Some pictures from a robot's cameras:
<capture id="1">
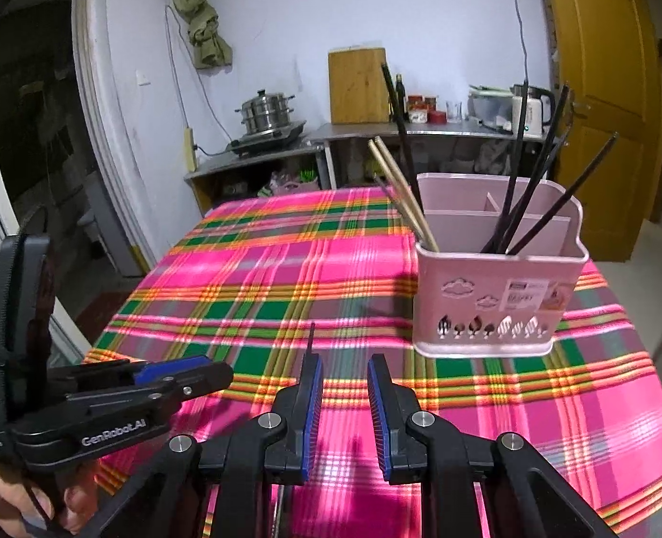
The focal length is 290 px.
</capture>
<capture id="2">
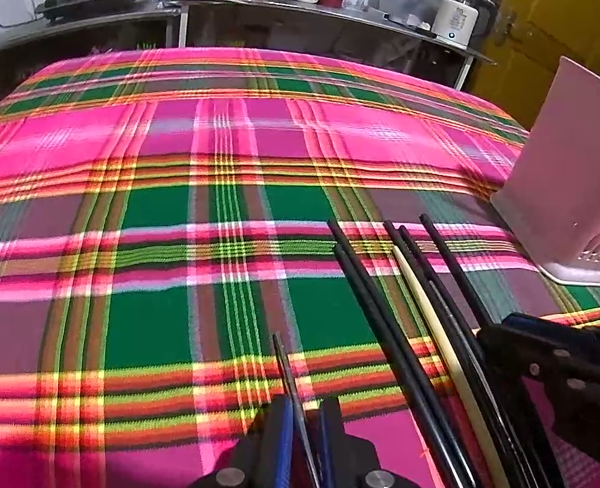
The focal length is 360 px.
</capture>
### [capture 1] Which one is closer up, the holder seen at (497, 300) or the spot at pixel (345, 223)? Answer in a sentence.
Of the holder seen at (497, 300) and the spot at pixel (345, 223), the camera is closer to the holder seen at (497, 300).

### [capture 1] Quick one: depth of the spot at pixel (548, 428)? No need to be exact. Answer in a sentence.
The estimated depth of the spot at pixel (548, 428) from the camera is 16 centimetres.

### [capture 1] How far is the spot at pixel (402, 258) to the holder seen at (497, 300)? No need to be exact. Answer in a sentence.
The vector from the spot at pixel (402, 258) to the holder seen at (497, 300) has a length of 19 centimetres.

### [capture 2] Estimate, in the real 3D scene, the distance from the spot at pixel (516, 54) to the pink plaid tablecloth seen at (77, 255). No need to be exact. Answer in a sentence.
From the spot at pixel (516, 54) to the pink plaid tablecloth seen at (77, 255) it is 171 centimetres.

